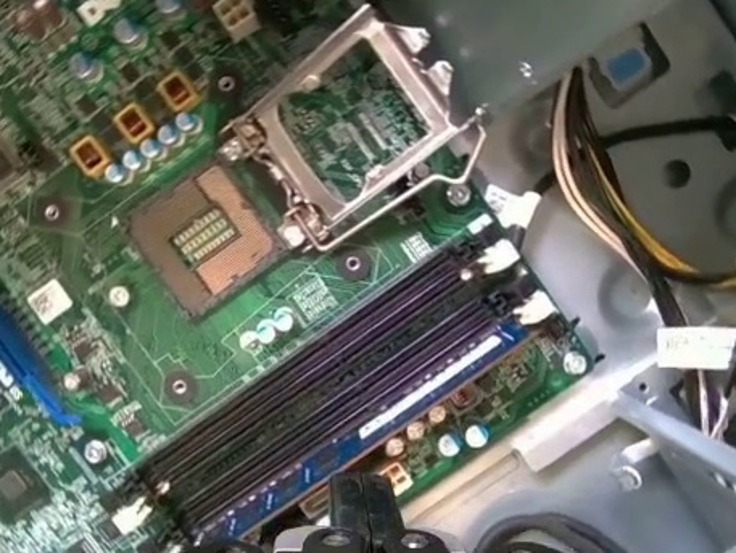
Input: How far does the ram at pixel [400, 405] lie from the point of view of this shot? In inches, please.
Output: ~8.1 inches
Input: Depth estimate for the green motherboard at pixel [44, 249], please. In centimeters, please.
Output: ~21.4 centimeters
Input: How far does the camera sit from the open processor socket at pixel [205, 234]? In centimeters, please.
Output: ~21.7 centimeters
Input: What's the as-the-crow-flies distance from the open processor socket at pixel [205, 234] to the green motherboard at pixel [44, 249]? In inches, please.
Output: ~2.2 inches
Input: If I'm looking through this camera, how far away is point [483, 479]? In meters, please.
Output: ~0.245 meters
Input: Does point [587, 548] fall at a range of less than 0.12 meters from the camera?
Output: No
